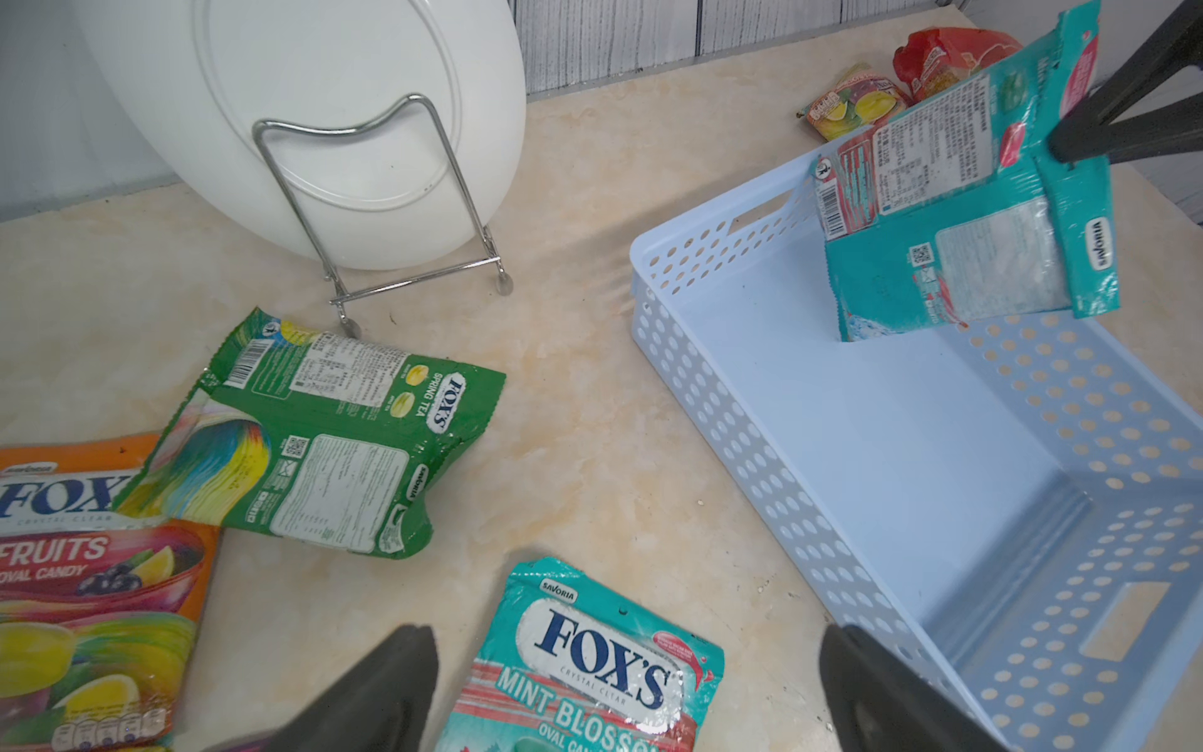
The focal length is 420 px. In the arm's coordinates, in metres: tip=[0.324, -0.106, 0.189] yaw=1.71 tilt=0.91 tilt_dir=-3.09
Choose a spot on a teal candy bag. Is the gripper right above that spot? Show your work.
Teal candy bag: at (591, 677)
Going straight down, the gripper lands at: (584, 619)
Error right in the picture ≈ 0.004 m
Error up in the picture ≈ -0.027 m
Picture right, in the arm's axes = (cos(yaw), sin(yaw)) = (cos(1.71), sin(1.71)) = (-0.139, 0.990)
Picture up, in the arm's axes = (-sin(yaw), cos(yaw)) = (-0.990, -0.139)
Move = error right × picture right + error up × picture up = 0.004 × (-0.139, 0.990) + (-0.027) × (-0.990, -0.139) = (0.026, 0.008) m
New position = tip + move = (0.324, -0.106) + (0.026, 0.008) = (0.350, -0.098) m
Length of the move = √(0.026² + 0.008²) = 0.027 m
Lined up (within 0.02 m)? 0.027 ≥ 0.02, so no
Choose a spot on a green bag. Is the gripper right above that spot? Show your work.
Green bag: at (319, 424)
Going straight down, the gripper lands at: (584, 619)
Error right in the picture ≈ -0.166 m
Error up in the picture ≈ 0.102 m
Picture right, in the arm's axes = (cos(yaw), sin(yaw)) = (cos(1.71), sin(1.71)) = (-0.139, 0.990)
Picture up, in the arm's axes = (-sin(yaw), cos(yaw)) = (-0.990, -0.139)
Move = error right × picture right + error up × picture up = -0.166 × (-0.139, 0.990) + 0.102 × (-0.990, -0.139) = (-0.078, -0.179) m
New position = tip + move = (0.324, -0.106) + (-0.078, -0.179) = (0.246, -0.285) m
Length of the move = √((-0.078)² + (-0.179)²) = 0.195 m
Lined up (within 0.02 m)? 0.195 ≥ 0.02, so no
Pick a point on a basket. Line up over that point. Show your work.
Basket: at (967, 474)
Going straight down, the gripper lands at: (584, 619)
Error right in the picture ≈ 0.282 m
Error up in the picture ≈ 0.089 m
Picture right, in the arm's axes = (cos(yaw), sin(yaw)) = (cos(1.71), sin(1.71)) = (-0.139, 0.990)
Picture up, in the arm's axes = (-sin(yaw), cos(yaw)) = (-0.990, -0.139)
Move = error right × picture right + error up × picture up = 0.282 × (-0.139, 0.990) + 0.089 × (-0.990, -0.139) = (-0.127, 0.267) m
New position = tip + move = (0.324, -0.106) + (-0.127, 0.267) = (0.197, 0.161) m
Length of the move = √((-0.127)² + 0.267²) = 0.296 m
Lined up already (within 0.02 m)? 0.296 ≥ 0.02, so no
